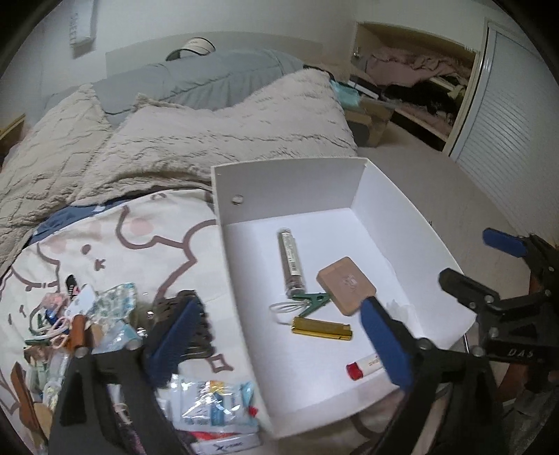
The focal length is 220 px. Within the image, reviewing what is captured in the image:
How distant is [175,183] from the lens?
1.178ft

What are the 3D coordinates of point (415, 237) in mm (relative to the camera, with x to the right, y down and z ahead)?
(199, -4, 263)

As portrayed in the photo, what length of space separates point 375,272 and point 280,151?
26.7cm

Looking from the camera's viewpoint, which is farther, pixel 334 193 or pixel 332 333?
pixel 334 193

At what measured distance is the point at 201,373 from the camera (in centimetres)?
20.0

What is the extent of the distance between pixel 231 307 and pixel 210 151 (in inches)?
11.42

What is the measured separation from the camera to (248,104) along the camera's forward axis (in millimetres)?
512

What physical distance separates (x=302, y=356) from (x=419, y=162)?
0.799 metres

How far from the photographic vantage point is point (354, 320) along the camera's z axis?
0.871 ft

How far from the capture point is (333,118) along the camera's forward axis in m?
0.394

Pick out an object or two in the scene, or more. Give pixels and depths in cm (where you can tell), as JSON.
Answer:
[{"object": "beige blanket", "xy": [210, 140], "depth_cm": 39.1}, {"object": "clear tube", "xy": [292, 260]}, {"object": "green clip", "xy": [313, 299], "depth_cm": 27.3}, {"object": "gold bar", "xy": [322, 328], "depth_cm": 24.8}, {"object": "tan square block", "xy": [346, 285], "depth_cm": 28.4}, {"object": "red-capped stick", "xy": [363, 365], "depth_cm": 21.5}]

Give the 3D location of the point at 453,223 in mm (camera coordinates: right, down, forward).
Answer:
(496, -49, 452)

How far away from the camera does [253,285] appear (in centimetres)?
29.0

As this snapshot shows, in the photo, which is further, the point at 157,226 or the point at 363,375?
the point at 157,226

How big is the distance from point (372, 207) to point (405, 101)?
41.54 inches

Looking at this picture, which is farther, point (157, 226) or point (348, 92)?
point (348, 92)

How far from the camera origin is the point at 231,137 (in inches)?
15.55

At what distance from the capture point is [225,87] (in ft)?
1.937
